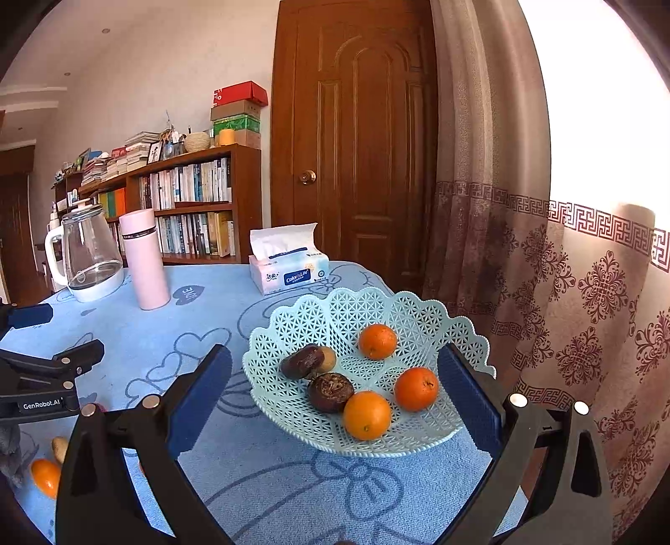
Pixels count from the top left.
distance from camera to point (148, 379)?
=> It's about 214 mm away.
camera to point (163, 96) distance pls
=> Maybe 1070 mm.
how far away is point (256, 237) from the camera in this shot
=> Roughly 422 mm from the viewpoint.
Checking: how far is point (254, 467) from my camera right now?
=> Roughly 147 mm.
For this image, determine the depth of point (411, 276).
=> Looks like 1242 mm.
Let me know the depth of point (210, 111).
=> It's roughly 1073 mm from the lens.
